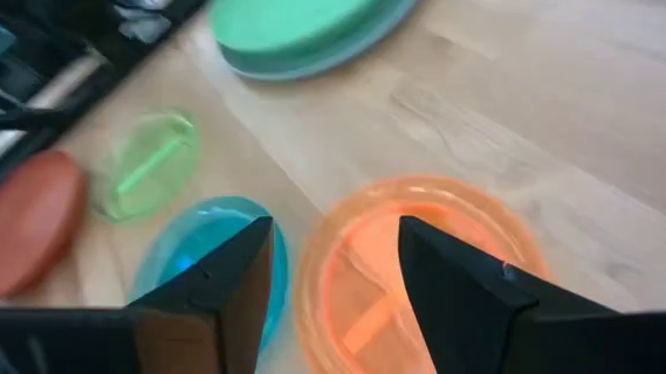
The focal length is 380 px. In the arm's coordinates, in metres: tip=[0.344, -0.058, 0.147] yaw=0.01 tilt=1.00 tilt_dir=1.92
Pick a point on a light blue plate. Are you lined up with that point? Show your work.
Light blue plate: at (219, 216)
Going straight down, the gripper lands at: (433, 322)
Error right in the picture ≈ -0.171 m
Error up in the picture ≈ 0.103 m
Picture right, in the arm's axes = (cos(yaw), sin(yaw)) = (cos(0.01), sin(0.01)) = (1.000, 0.010)
Picture up, in the arm's axes = (-sin(yaw), cos(yaw)) = (-0.010, 1.000)
Move = error right × picture right + error up × picture up = -0.171 × (1.000, 0.010) + 0.103 × (-0.010, 1.000) = (-0.172, 0.101) m
Goal = tip + move = (0.344, -0.058) + (-0.172, 0.101) = (0.172, 0.043) m
Distance to move = √((-0.172)² + 0.101²) = 0.199 m
Lined up (within 0.02 m)? 0.199 ≥ 0.02, so no
